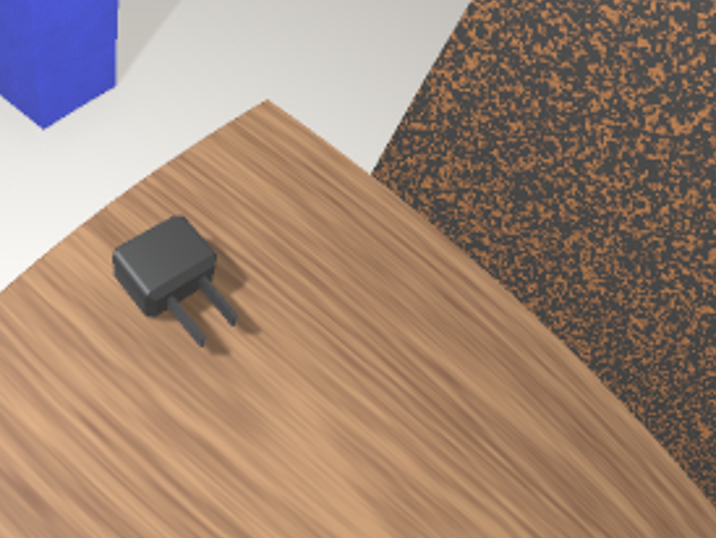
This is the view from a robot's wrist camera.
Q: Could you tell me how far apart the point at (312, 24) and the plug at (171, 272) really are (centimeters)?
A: 170.9
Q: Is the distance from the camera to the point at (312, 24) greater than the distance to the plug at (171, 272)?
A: Yes.
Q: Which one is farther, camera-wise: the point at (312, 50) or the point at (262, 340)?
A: point at (312, 50)
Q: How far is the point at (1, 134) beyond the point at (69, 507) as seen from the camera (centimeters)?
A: 97.8
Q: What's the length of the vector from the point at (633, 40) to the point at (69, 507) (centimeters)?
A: 43.8
